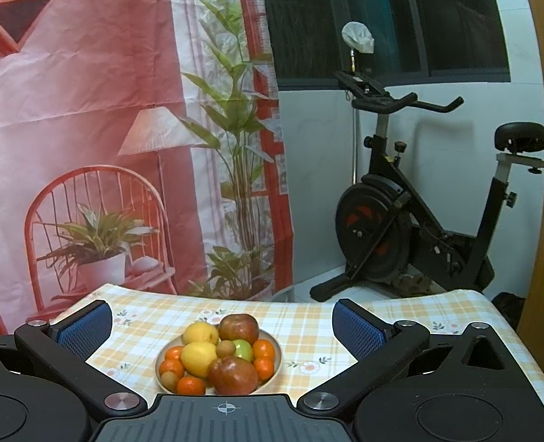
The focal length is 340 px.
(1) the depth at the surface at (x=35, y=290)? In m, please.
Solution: Roughly 0.70 m.
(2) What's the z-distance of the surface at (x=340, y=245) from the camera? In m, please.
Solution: Roughly 1.76 m.
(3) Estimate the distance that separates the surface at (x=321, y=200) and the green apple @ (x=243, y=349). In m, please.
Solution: Roughly 1.37 m.
